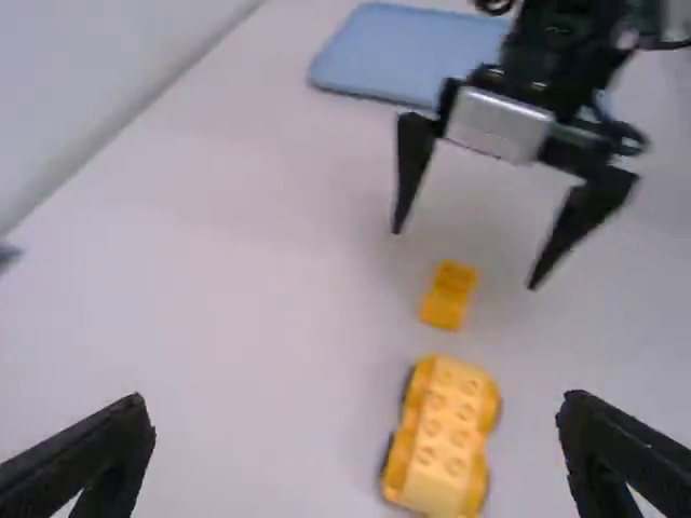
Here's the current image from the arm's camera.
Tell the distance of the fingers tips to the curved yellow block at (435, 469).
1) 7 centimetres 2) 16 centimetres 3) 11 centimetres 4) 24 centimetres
2
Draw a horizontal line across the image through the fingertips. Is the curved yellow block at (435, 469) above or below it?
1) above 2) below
2
